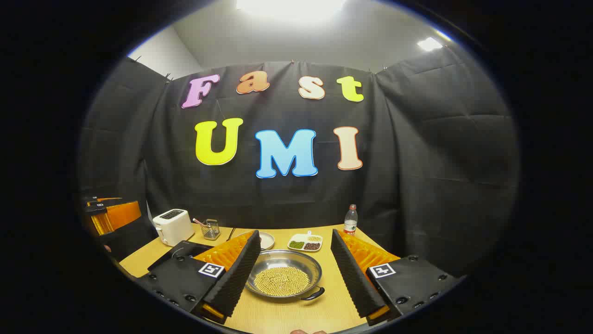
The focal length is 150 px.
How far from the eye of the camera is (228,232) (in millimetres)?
747

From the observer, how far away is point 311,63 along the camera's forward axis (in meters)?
0.885

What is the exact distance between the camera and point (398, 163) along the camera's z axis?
0.814m

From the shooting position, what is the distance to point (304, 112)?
2.894 ft

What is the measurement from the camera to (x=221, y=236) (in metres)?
0.692

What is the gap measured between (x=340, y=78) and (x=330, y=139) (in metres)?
0.607

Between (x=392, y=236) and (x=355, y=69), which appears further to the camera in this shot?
(x=355, y=69)

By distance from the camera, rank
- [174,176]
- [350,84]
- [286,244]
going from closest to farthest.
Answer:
[286,244] < [174,176] < [350,84]

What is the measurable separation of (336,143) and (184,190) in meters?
1.071

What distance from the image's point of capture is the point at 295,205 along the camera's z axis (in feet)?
2.922

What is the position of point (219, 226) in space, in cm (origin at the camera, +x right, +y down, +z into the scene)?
(-51.8, 41.8, 82.2)

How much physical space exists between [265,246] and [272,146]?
2.055 ft

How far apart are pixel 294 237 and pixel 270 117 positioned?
801mm

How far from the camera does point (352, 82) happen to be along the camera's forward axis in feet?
3.066

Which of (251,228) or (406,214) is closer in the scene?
(406,214)

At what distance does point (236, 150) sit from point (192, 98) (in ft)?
2.004

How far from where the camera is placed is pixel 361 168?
3.095ft

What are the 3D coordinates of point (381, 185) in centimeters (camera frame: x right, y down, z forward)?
(56.5, 11.1, 88.3)

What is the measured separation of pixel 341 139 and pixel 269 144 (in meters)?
0.453

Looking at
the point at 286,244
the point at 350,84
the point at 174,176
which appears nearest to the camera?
the point at 286,244

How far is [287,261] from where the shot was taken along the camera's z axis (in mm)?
479

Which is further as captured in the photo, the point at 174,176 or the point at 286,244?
the point at 174,176

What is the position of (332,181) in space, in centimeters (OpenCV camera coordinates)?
(22.1, 7.8, 91.9)
